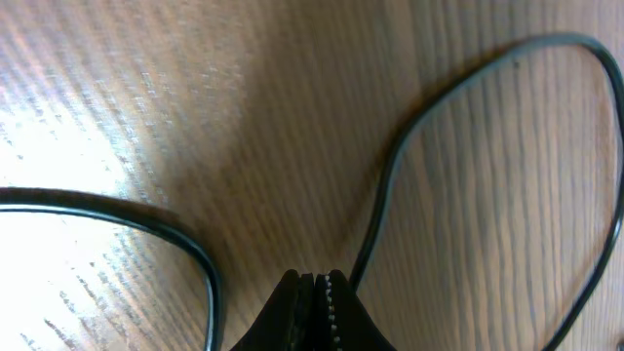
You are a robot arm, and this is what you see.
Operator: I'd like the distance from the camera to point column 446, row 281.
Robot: 14.6 centimeters.
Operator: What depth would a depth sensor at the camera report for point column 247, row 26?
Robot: 8.7 centimeters.
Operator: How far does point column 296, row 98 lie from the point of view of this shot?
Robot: 9.7 centimeters.
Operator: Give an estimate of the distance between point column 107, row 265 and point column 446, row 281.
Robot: 13.5 centimeters.
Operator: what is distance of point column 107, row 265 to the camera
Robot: 8.7 centimeters.
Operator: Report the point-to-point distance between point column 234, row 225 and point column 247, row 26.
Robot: 5.8 centimeters.
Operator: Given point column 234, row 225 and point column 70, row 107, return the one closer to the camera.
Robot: Point column 70, row 107.
